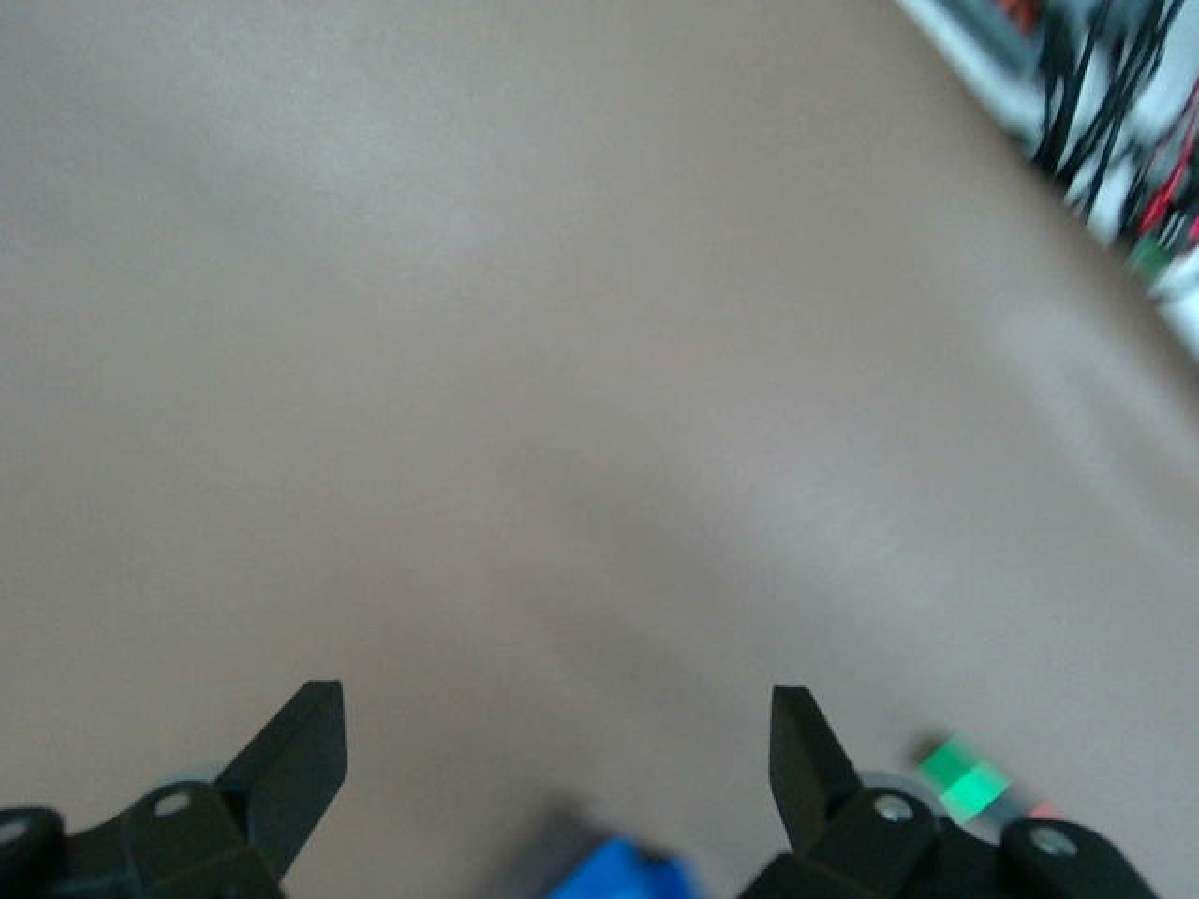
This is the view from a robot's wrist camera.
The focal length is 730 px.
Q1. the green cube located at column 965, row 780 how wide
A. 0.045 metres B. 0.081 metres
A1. A

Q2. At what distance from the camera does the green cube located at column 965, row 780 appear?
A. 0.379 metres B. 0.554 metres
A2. B

